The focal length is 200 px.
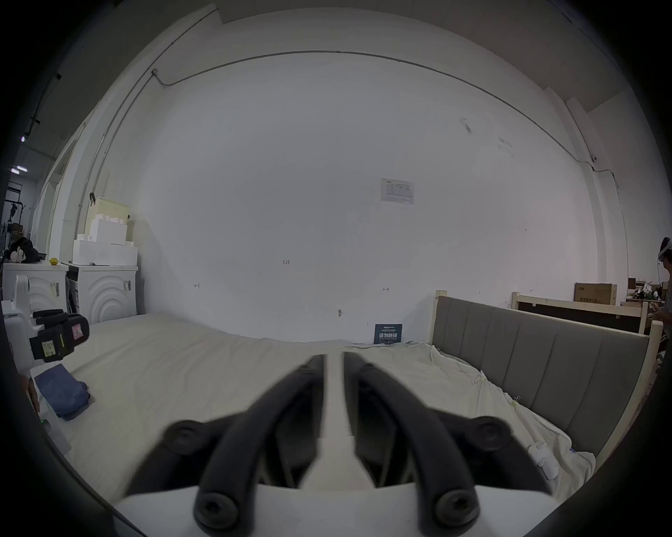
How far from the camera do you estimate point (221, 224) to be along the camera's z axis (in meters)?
1.151

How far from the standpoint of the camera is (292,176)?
1169mm

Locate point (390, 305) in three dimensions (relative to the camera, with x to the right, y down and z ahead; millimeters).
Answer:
(328, 225, 1175)

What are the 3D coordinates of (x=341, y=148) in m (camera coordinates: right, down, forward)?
(0.033, -0.809, 1.181)

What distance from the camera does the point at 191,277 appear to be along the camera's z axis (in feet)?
3.731

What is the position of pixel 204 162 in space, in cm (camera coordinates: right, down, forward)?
(-100.1, -81.3, 114.9)

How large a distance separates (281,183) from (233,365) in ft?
3.495

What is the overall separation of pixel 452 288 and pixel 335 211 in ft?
3.015

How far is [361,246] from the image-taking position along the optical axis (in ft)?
3.867

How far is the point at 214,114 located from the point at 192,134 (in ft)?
0.828

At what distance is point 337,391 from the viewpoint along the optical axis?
23.57 inches

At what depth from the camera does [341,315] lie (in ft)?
3.819

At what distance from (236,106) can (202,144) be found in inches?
17.51

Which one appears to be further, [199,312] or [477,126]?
[477,126]

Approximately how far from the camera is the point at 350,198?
118.0 cm

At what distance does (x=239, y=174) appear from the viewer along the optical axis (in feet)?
3.797

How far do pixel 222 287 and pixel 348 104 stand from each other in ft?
5.290

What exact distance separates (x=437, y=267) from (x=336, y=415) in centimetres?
106.5

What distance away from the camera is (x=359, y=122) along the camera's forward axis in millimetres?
1186
